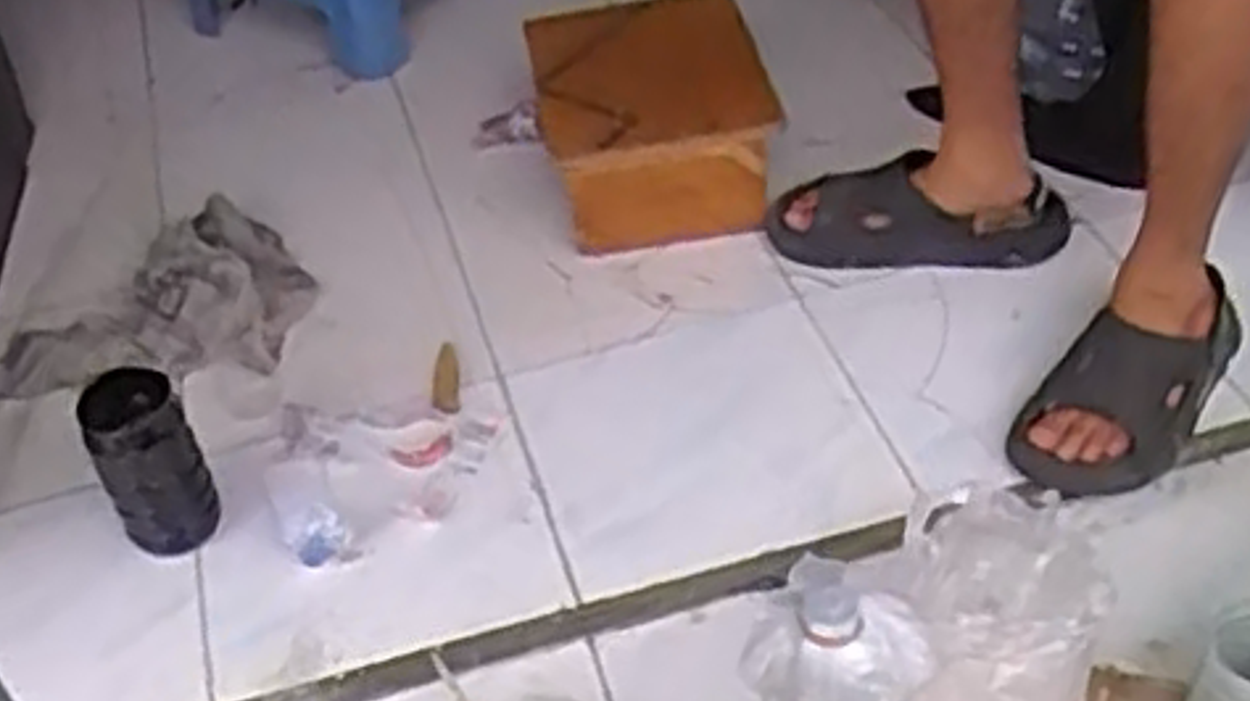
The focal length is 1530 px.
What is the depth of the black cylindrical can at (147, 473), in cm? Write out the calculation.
Edge pixels: (110, 369), (188, 552)
True size ≈ 16.5 cm
Size in the image = √((188 − 110)² + (552 − 369)²) = 199 px
Distance = focal length × true size ÷ size in the image = 1530 × 16.5 ÷ 199 = 126.9 cm
